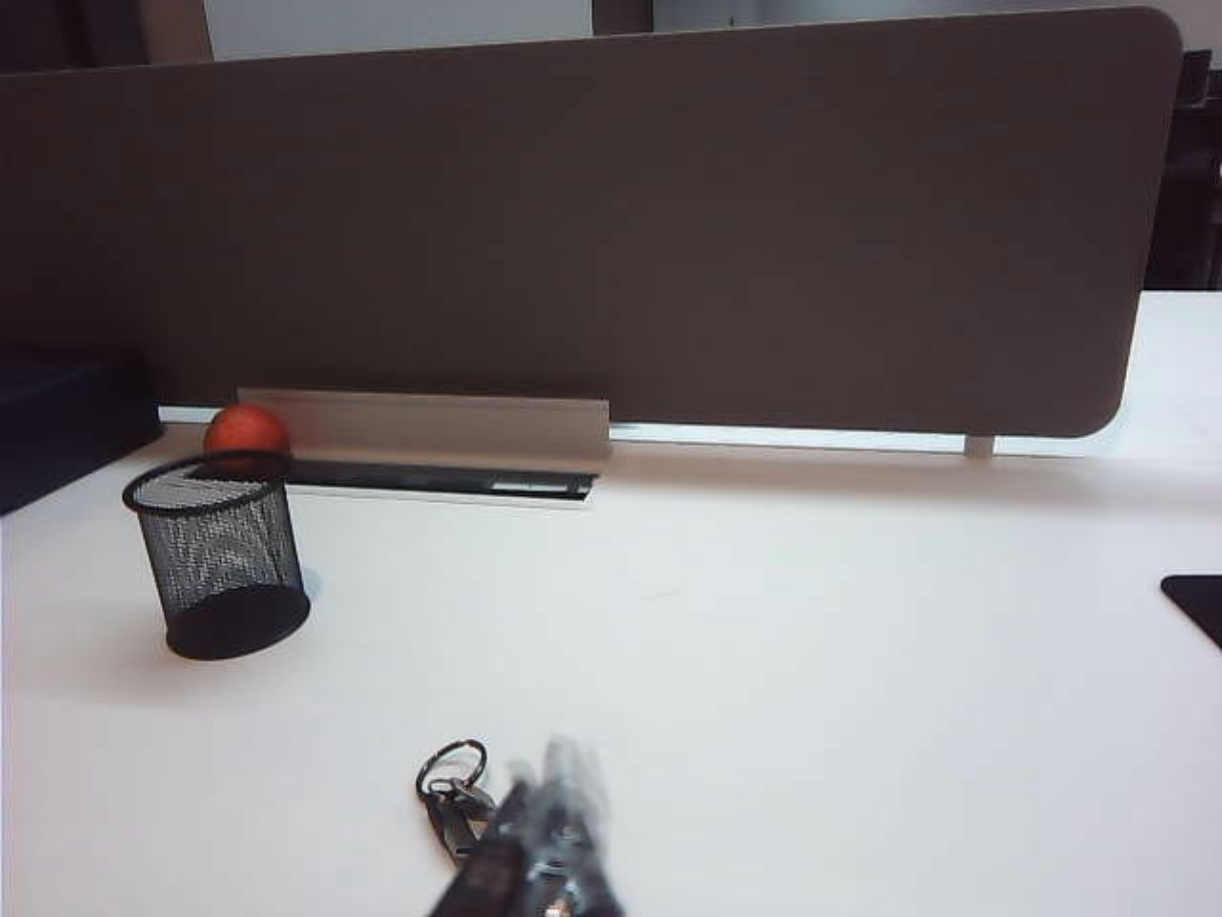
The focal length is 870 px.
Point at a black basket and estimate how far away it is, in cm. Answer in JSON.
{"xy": [220, 558], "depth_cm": 49.8}
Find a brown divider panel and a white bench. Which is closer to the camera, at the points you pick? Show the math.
Brown divider panel: at (631, 230), depth ~ 72.8 cm
White bench: at (860, 650), depth ~ 49.5 cm
Compare the depths: 49.5 < 72.8
Answer: white bench
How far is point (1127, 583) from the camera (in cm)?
55.2
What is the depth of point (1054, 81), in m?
0.626
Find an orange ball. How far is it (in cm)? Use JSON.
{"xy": [245, 432], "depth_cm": 77.7}
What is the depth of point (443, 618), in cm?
54.2
